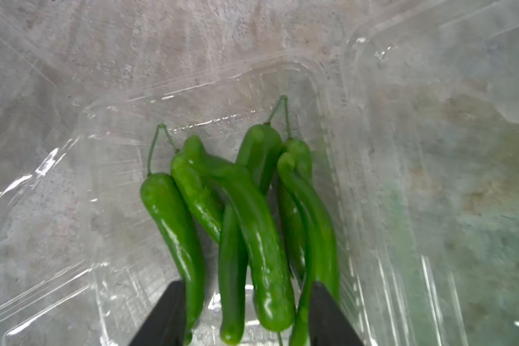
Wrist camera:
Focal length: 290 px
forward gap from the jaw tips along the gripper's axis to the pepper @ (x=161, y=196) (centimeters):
7.8
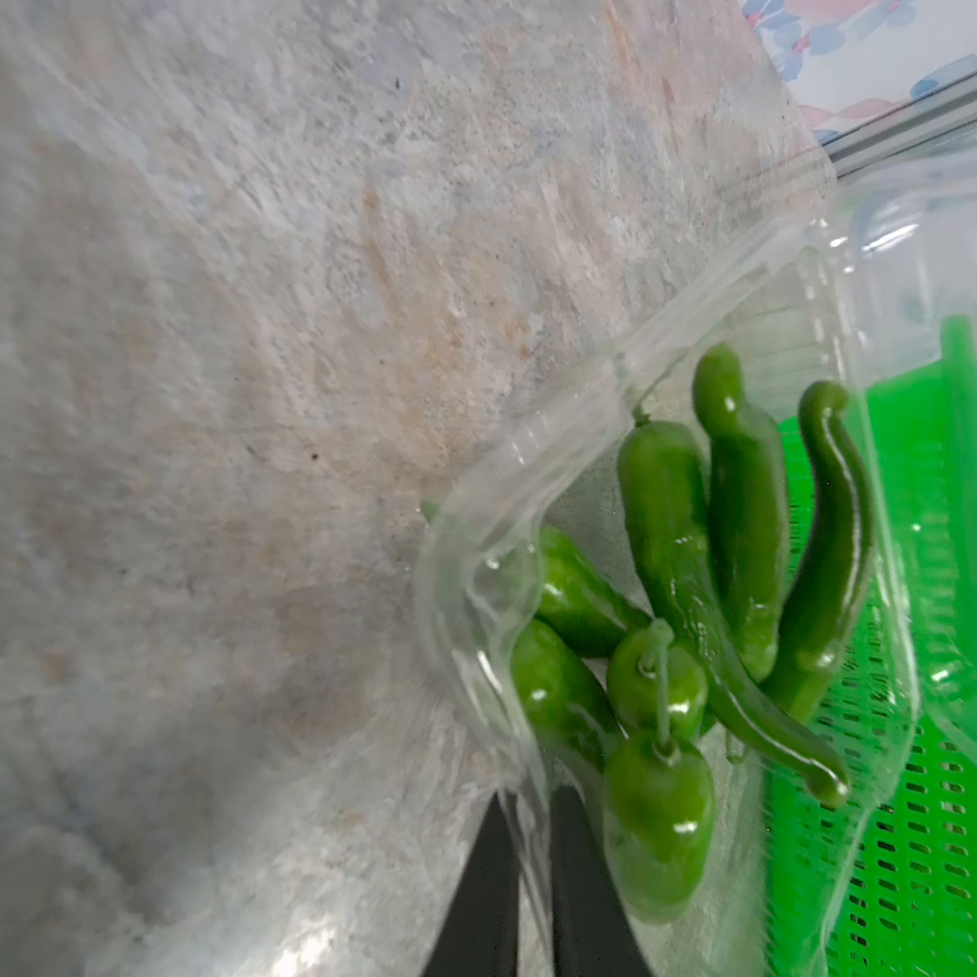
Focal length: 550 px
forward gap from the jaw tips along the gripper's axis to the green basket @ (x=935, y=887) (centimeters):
6.4
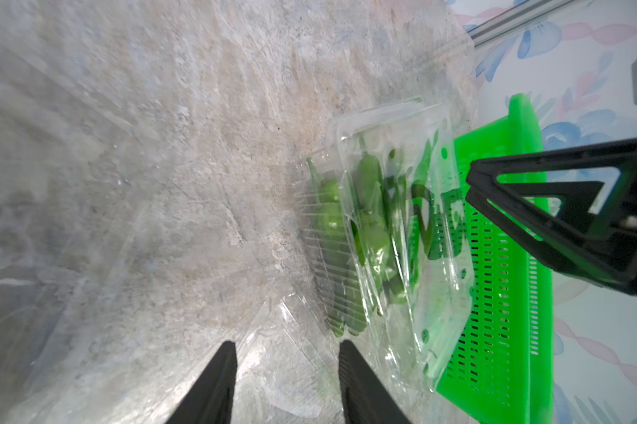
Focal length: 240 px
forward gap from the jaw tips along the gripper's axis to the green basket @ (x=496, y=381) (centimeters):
7.7
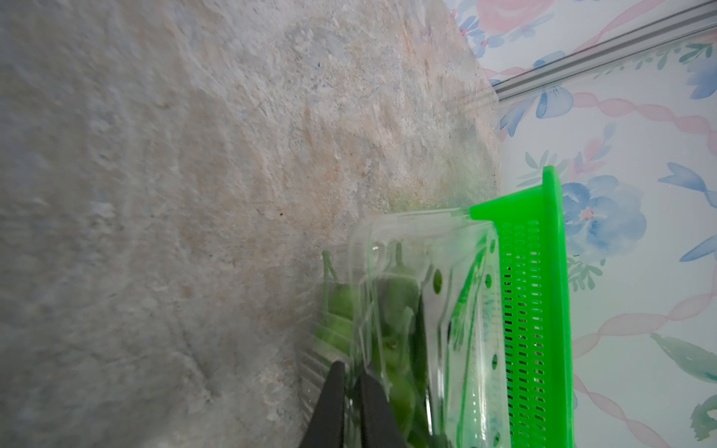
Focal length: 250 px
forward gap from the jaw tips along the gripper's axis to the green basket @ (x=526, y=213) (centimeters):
17.7
